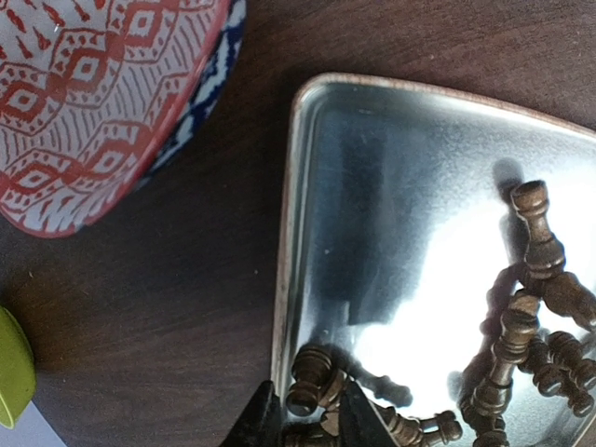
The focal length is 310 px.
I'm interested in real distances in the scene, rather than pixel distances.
distance from the spot at <562, 154> to the spot at <506, 349> is roughly 8 cm
The camera sees the spot at <61, 165> at a depth of 9 cm.
Going straight from the spot at <61, 165> to the spot at <129, 28> covers 6 cm.
Of the spot at <107, 290> and the spot at <505, 194>, the more remote from the camera is the spot at <107, 290>.
Measured point to point, the spot at <505, 194> and the spot at <107, 290> are 18 cm apart.
